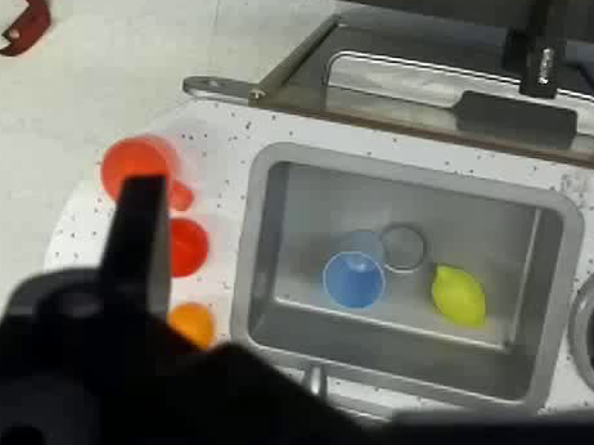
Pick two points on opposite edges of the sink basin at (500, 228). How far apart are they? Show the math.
True size ≈ 25.9 cm
Opposite edges: (241, 250), (568, 310)
Apparent size = √((568 - 241)² + (310 - 250)²) = 332 px
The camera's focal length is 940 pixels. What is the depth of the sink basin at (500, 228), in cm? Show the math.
Distance from the camera = focal length · true size / apparent size = 940 · 25.9 / 332 = 73.3 cm
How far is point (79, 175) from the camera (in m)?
1.416
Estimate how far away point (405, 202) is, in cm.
78.8
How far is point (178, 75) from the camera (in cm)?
134.9
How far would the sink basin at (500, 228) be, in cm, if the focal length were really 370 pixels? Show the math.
Distance from the camera = focal length · true size / apparent size = 370 · 25.9 / 332 = 28.9 cm
